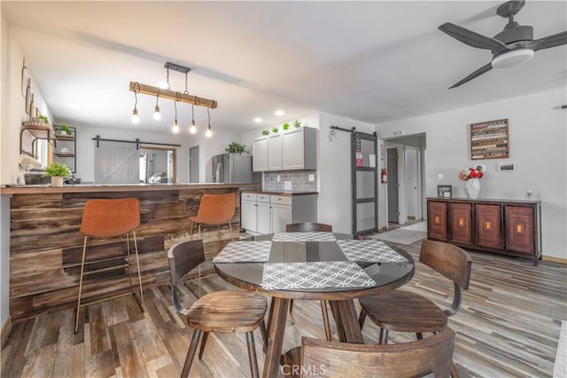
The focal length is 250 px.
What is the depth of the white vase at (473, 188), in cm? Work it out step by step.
Opposite edges: (472, 178), (472, 199)
Physical span ~ 34.1 cm
Span in pixels = 199 - 178 = 21 px
Distance from the camera = focal length * physical span / span in pixels = 250 * 34.1 / 21 = 406.0 cm
